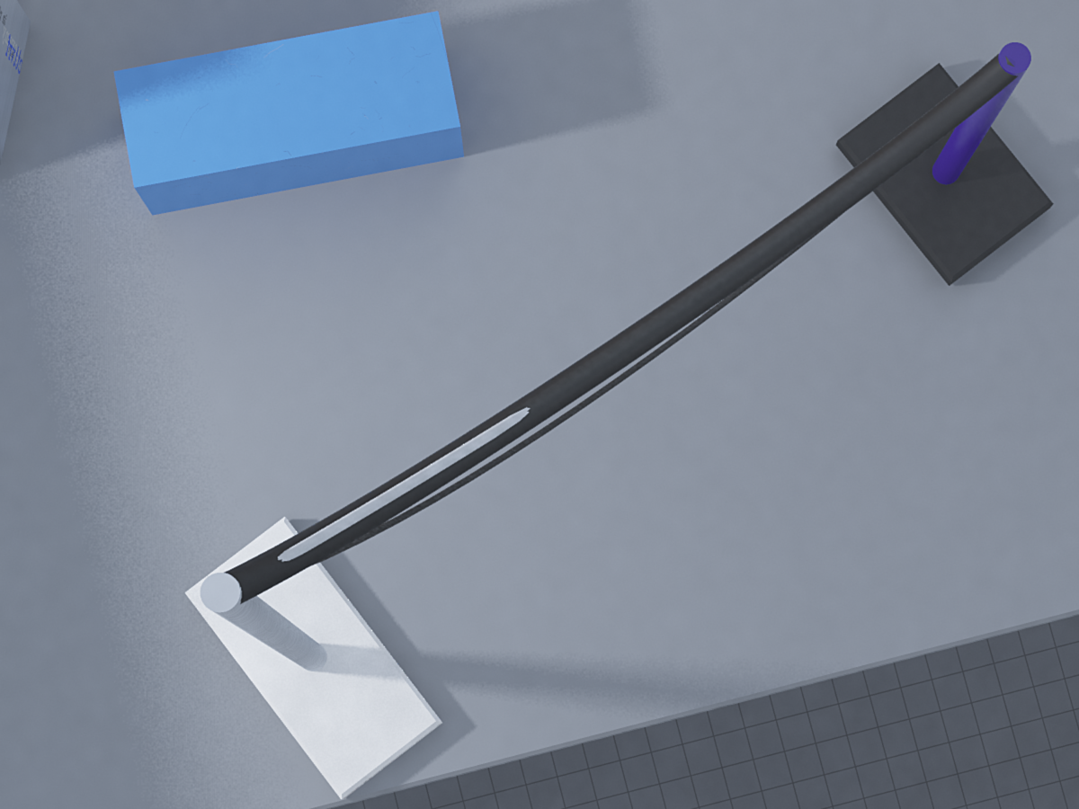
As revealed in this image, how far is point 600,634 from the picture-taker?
59.60 inches

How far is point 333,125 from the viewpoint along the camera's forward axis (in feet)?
4.855

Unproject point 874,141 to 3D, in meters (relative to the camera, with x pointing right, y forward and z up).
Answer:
(0.170, 1.532, 0.133)

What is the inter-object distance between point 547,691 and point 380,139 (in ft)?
0.940

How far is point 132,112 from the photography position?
1.481 meters

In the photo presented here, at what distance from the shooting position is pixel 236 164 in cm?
147.7

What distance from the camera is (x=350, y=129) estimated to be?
4.854 ft

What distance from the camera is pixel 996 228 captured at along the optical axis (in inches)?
60.08

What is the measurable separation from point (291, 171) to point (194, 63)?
7.2cm

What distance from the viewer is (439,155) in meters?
1.534

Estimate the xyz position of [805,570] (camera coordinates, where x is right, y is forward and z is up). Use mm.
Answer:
(133, 1518, -83)

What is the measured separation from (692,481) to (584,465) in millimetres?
55

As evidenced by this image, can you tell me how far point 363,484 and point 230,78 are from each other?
0.214 m

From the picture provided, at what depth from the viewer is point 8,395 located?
1.531m

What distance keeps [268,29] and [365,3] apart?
0.052 meters

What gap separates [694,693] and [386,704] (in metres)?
0.154

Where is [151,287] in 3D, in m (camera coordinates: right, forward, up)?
(-0.197, 1.539, 0.060)

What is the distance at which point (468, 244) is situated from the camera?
1.541 m
